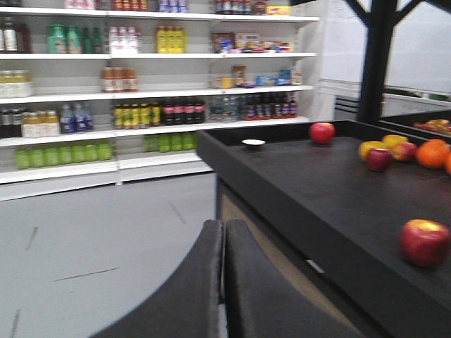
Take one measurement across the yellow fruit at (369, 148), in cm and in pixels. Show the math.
True size: about 8.5 cm
Endpoints: (359, 154), (381, 141)
Apparent size = sqrt((381 - 359)^2 + (154 - 141)^2) = 26 px
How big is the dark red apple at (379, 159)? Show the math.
True size: about 7.3 cm
Endpoints: (379, 148), (379, 171)
Apparent size = 171 - 148 = 23 px
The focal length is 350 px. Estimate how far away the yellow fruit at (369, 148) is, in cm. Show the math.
Distance from the camera = focal length * true size / apparent size = 350 * 8.5 / 26 = 114.4 cm
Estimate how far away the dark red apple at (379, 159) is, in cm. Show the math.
Distance from the camera = focal length * true size / apparent size = 350 * 7.3 / 23 = 111.1 cm
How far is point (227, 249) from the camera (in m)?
0.098
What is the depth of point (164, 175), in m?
3.016
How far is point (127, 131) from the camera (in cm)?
292.0
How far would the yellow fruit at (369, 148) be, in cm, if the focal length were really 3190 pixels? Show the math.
Distance from the camera = focal length * true size / apparent size = 3190 * 8.5 / 26 = 1042.9 cm
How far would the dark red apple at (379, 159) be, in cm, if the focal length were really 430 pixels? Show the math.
Distance from the camera = focal length * true size / apparent size = 430 * 7.3 / 23 = 136.5 cm
